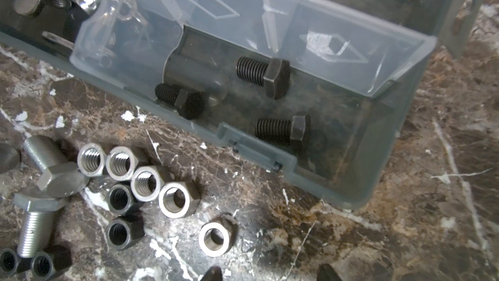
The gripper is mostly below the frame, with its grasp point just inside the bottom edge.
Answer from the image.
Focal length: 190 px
[request] how much further does the gripper need to advance to be level with the hex nut at pixel (179, 197)
I need it in inches. A rough figure will do.
[reply] roughly 2 in
[request] Left or right: which way must the jaws travel to line up with the silver bolt at pixel (61, 181)?
[reply] left
[request] Gripper-to-hex nut at pixel (179, 197) alignment offset, please. I need it in inches. A rough figure will do.
[reply] left by 3 in, up by 0 in
[request] gripper pushed 1.6 in where it points... still short of the silver bolt at pixel (61, 181)? Write 1 for yes and 0 for no.
[reply] 1
